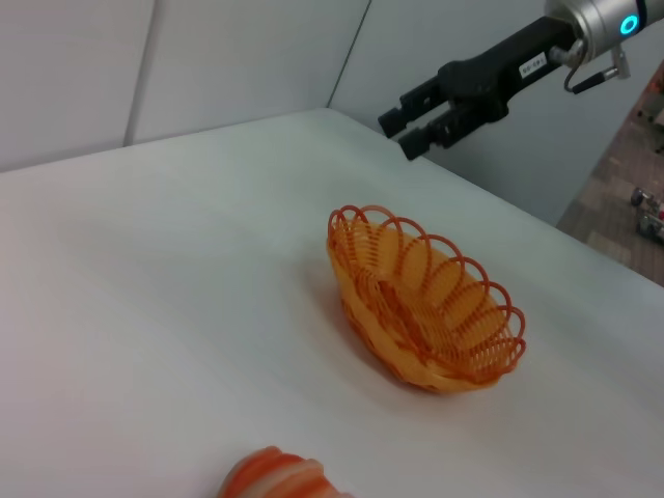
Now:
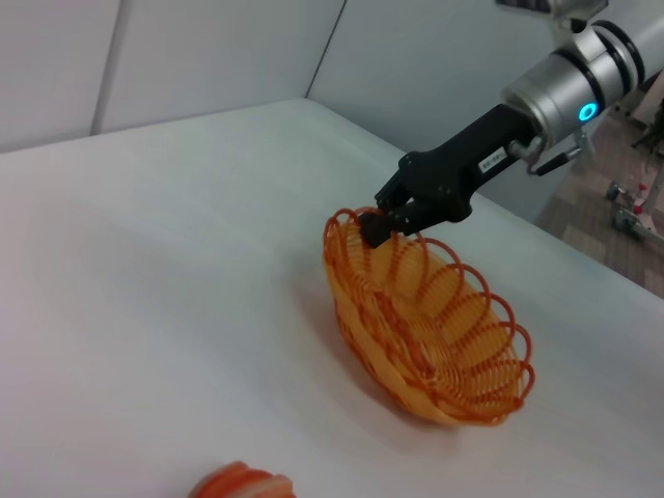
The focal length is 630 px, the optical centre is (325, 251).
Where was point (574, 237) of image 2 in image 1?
[598, 242]
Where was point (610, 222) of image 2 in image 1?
[635, 228]
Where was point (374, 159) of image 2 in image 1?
[393, 165]
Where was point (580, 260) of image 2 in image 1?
[599, 262]
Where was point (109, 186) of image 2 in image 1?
[142, 192]
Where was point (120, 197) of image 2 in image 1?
[152, 202]
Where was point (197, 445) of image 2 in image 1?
[228, 428]
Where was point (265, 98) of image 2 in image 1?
[287, 107]
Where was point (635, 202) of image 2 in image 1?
[660, 208]
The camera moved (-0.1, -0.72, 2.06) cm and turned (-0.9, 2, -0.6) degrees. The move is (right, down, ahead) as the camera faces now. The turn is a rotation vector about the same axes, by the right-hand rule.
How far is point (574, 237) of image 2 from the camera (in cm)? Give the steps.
Same point in image 1: (598, 242)
Lens distortion: small
Without the rotation = (598, 242) rotated by (0.9, -2, 0.6) degrees = (572, 235)
Disparity in x = 572 − 574 = -2 px, too small to triangulate
Depth by eye ≈ 240.7 cm
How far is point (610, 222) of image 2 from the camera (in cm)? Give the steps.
Same point in image 1: (635, 228)
Lens distortion: small
Without the rotation = (635, 228) rotated by (0.9, -2, 0.6) degrees = (609, 222)
Disparity in x = 609 − 610 = -1 px, too small to triangulate
Depth by eye ≈ 278.9 cm
